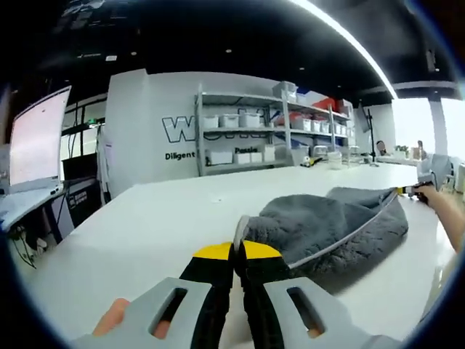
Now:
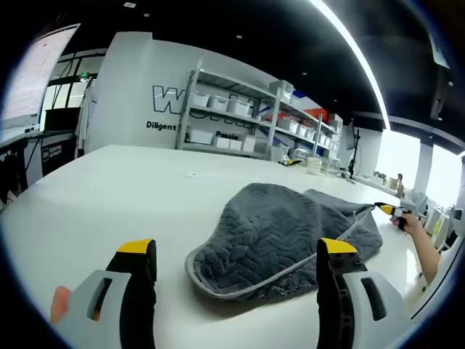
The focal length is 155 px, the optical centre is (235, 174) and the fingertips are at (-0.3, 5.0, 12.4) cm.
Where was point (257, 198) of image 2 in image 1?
[283, 210]
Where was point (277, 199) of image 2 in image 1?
[302, 207]
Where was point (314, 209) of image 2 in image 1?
[338, 207]
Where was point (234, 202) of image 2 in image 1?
[260, 219]
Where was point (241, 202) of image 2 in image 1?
[268, 216]
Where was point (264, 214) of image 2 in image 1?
[291, 223]
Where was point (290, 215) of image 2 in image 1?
[314, 220]
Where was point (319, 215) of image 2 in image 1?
[342, 214]
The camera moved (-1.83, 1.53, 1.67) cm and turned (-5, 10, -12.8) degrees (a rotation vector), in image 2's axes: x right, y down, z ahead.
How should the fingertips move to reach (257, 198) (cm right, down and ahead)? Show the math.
In image 1: (283, 210)
Lens distortion: too large to triangulate
Estimated depth ~ 32.4 cm
Right of the camera = (x - centre x) * depth / focal length = (257 - 235) * 32.4 / 155 = 4.6 cm
Down from the camera = (y - centre y) * depth / focal length = (198 - 174) * 32.4 / 155 = 5.0 cm
From the fingertips = (right, down, depth) - fingertips = (4.6, 5.0, 32.4) - (-0.3, 5.0, 12.4) = (4.9, 0.0, 20.0) cm
Would closing now pinch that exact spot? no
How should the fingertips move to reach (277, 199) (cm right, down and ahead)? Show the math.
In image 1: (302, 207)
Lens distortion: too large to triangulate
Estimated depth ~ 32.8 cm
Right of the camera ~ 9.3 cm
Down from the camera ~ 5.6 cm
From the fingertips = (right, down, depth) - fingertips = (9.3, 5.6, 32.8) - (-0.3, 5.0, 12.4) = (9.6, 0.6, 20.4) cm
Would closing now pinch that exact spot? no
